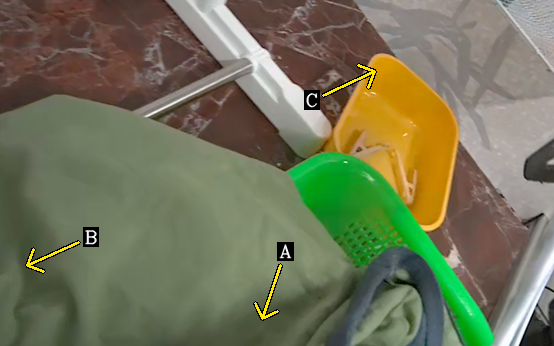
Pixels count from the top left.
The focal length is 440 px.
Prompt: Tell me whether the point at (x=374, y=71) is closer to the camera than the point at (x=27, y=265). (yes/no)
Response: no

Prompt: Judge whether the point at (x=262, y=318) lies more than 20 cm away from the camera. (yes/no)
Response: yes

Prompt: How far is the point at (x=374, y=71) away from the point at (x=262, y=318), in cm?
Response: 40.8

